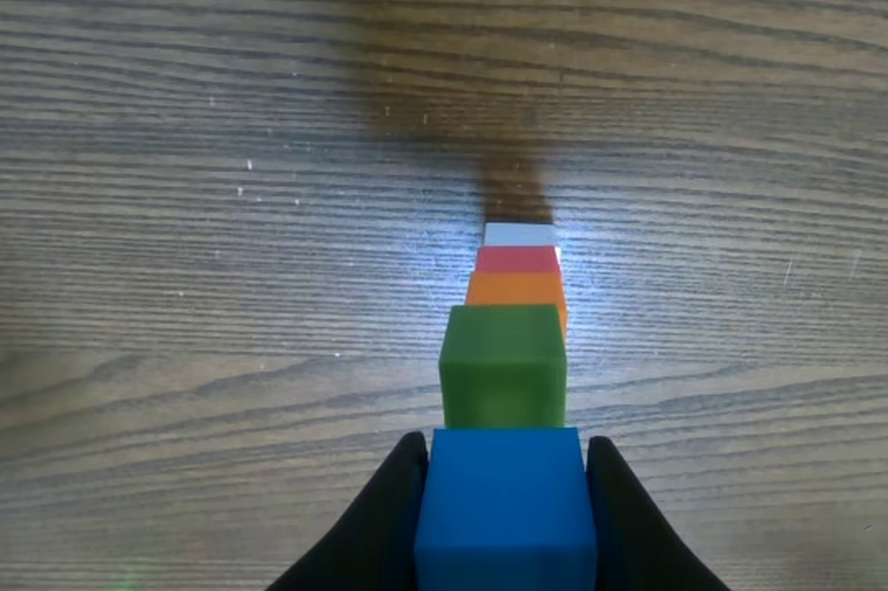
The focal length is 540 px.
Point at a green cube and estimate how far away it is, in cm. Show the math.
Pixel: (504, 360)
Endpoints: (439, 365), (565, 365)
Apparent span = 565 - 439 = 126 px
Actual span ≈ 2.6 cm
Depth = focal length × actual span / apparent span = 540 × 2.6 / 126 = 11.1 cm
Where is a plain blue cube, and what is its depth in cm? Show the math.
Pixel: (507, 540)
Endpoints: (421, 509), (590, 509)
Apparent span = 590 - 421 = 169 px
Actual span ≈ 2.4 cm
Depth = focal length × actual span / apparent span = 540 × 2.4 / 169 = 7.7 cm
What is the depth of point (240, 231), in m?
0.20
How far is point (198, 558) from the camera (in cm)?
27.2
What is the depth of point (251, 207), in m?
0.20
